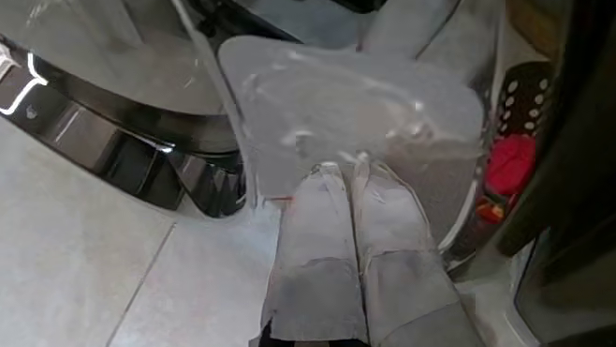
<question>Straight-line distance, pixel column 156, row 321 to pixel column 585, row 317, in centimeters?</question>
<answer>48.8 centimeters.</answer>
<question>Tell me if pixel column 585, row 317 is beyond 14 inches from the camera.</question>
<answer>Yes.</answer>
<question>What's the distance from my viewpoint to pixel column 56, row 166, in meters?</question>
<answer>0.830 meters.</answer>
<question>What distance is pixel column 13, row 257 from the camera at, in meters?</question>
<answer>0.783 meters.</answer>
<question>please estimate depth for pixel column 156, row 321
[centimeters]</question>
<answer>74.4 centimeters.</answer>
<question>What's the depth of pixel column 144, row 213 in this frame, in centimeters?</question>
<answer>80.8 centimeters.</answer>
